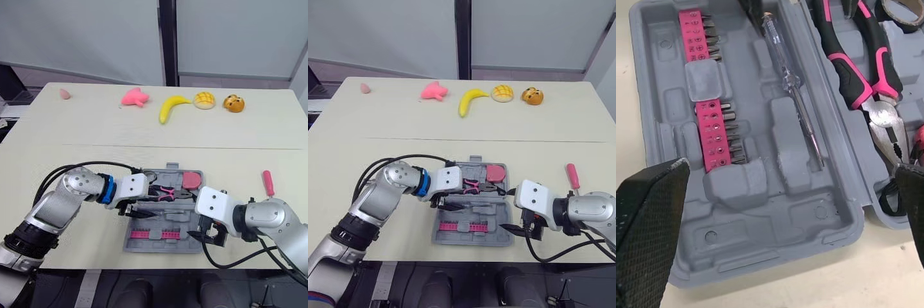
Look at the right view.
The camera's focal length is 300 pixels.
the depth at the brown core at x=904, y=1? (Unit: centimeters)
25.4
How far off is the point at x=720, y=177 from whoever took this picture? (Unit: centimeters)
18.2
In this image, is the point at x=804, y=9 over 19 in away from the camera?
No.
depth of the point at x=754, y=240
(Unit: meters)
0.179
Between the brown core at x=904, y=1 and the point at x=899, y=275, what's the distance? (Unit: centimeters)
21.8
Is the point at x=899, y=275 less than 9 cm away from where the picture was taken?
No.
